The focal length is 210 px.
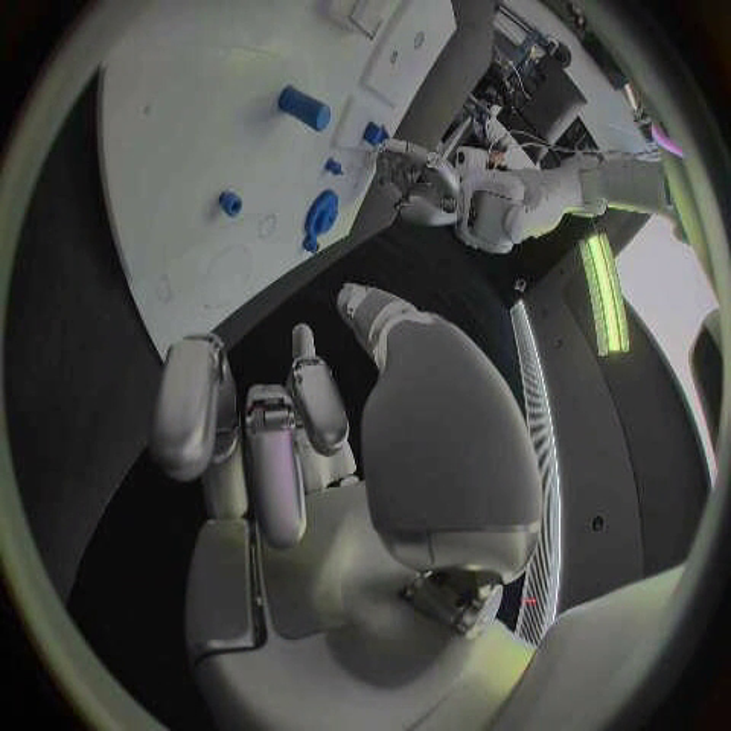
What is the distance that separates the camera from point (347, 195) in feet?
1.001

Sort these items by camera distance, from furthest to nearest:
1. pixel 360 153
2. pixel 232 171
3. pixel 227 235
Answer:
pixel 360 153 > pixel 227 235 > pixel 232 171

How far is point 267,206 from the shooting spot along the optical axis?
0.167 m

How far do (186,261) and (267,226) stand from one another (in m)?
0.095

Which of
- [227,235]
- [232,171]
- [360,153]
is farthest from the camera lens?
[360,153]

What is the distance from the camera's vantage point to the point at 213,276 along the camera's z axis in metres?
0.160

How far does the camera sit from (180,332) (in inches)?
6.18

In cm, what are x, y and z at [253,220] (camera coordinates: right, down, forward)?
(-10.2, -11.1, 16.3)

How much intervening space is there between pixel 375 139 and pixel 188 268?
0.245 metres

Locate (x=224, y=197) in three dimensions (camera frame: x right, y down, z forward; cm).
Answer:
(-9.6, -9.5, 10.8)

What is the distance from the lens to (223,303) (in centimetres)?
19.9

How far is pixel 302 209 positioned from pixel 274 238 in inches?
1.86

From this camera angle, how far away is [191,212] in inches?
3.79

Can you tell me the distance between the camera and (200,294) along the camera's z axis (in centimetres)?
15.5

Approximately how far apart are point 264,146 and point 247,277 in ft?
0.416

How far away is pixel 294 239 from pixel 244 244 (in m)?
0.096

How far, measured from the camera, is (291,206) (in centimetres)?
20.2

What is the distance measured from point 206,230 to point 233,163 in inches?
1.81

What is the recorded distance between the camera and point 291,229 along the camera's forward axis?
234 millimetres

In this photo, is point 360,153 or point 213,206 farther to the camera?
point 360,153

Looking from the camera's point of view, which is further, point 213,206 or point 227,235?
point 227,235

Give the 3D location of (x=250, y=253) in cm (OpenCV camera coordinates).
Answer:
(-11.8, -9.7, 19.2)
